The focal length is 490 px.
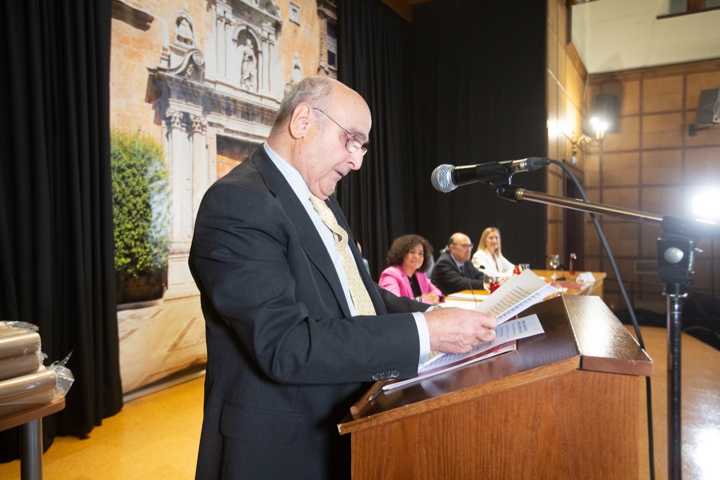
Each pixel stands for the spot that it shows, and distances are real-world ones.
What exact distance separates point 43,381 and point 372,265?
5.06 meters

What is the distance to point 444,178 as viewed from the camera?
59.1 inches

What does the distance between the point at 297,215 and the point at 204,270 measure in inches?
9.9

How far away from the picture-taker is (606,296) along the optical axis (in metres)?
8.73

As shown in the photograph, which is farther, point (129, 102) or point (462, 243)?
point (462, 243)

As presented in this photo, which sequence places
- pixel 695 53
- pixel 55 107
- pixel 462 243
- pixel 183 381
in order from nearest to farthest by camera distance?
pixel 55 107 → pixel 183 381 → pixel 462 243 → pixel 695 53

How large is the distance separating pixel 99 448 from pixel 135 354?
0.81 metres

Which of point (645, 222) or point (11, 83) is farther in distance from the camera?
point (11, 83)

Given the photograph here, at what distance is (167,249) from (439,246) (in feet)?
14.5

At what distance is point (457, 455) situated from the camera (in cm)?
86

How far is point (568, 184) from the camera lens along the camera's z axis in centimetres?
810

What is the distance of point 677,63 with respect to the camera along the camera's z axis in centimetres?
837

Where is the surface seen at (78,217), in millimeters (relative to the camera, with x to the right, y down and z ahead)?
(-1763, -142, 3092)

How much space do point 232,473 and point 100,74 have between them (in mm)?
3078

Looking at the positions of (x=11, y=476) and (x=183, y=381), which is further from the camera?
(x=183, y=381)

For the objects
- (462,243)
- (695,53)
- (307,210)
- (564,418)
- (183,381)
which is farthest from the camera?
(695,53)

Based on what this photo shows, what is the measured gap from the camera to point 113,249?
3.34 meters

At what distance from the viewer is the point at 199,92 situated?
408 centimetres

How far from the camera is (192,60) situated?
402 centimetres

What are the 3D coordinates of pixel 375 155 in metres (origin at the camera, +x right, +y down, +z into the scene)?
(0.20, -1.10, 6.44)

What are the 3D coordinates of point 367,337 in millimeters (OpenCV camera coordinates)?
(16, 192, 978)

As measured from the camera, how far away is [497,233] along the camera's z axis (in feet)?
18.9

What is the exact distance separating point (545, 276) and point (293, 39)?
140 inches
